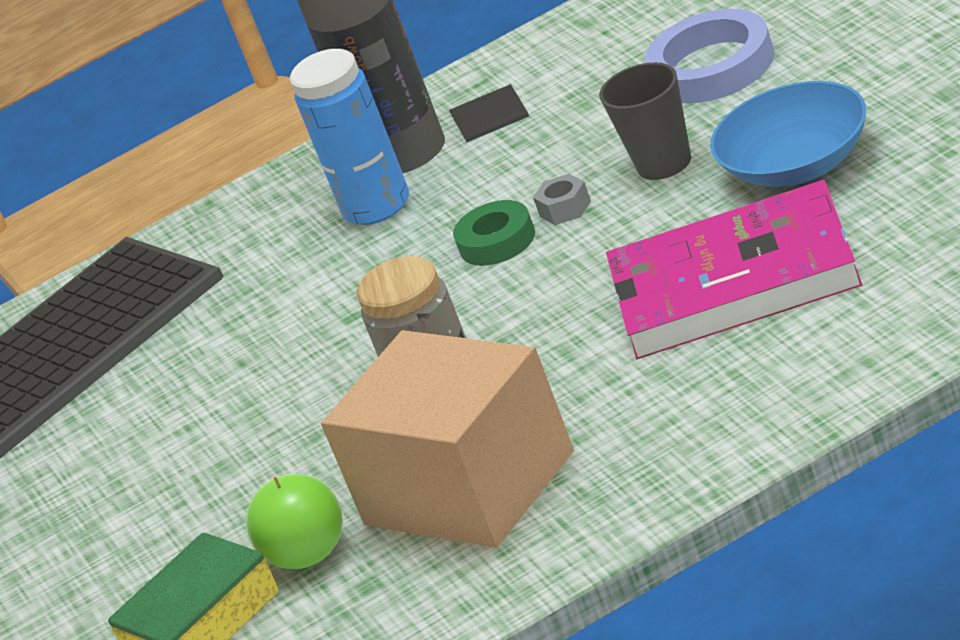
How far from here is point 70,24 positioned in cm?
401.8

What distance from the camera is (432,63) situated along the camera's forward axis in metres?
5.048

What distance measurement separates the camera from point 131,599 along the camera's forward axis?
247.0cm

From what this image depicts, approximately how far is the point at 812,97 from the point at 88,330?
2.078 ft

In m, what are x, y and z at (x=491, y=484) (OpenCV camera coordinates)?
(0.008, 0.118, 2.434)

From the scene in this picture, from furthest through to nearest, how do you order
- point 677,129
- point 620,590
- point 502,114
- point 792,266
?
point 502,114
point 677,129
point 792,266
point 620,590

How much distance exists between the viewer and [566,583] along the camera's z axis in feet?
7.840

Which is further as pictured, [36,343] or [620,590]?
[36,343]

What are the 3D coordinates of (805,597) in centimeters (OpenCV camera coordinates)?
(36.4, 31.0, 378.6)

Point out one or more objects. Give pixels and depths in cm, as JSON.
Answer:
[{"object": "tile", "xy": [489, 113], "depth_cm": 294.8}, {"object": "nut", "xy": [562, 199], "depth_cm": 276.5}]

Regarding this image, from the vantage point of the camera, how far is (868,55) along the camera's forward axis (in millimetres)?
2838

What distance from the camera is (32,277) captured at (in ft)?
12.991

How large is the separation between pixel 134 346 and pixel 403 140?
0.968 ft

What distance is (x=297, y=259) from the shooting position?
286.0 cm

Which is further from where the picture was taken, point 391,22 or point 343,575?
point 391,22

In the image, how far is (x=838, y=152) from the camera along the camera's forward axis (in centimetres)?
267.1

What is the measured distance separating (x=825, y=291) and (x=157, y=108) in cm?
275.8

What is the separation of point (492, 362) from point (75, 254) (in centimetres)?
159.0
